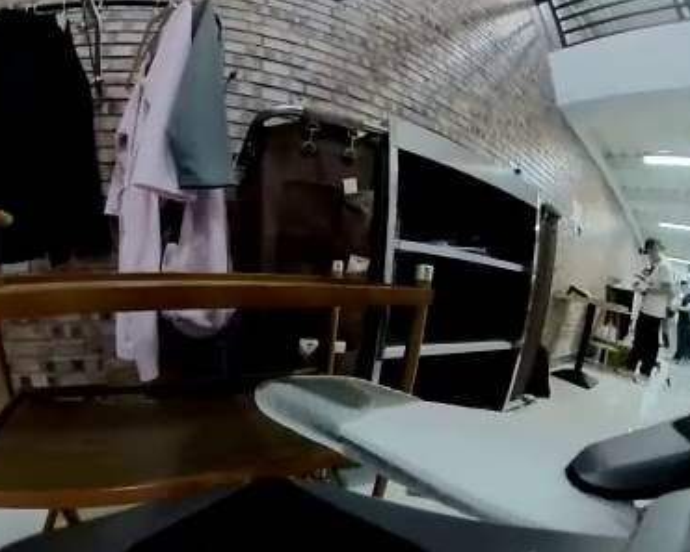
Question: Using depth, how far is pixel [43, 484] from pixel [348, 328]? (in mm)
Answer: 661 millimetres

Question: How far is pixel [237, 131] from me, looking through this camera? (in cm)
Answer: 95.2 centimetres

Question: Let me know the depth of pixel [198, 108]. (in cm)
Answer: 47.4 centimetres

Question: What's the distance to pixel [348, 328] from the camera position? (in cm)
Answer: 70.1 centimetres

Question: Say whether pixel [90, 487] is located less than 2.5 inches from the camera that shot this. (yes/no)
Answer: no

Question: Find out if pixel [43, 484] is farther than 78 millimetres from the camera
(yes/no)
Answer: yes

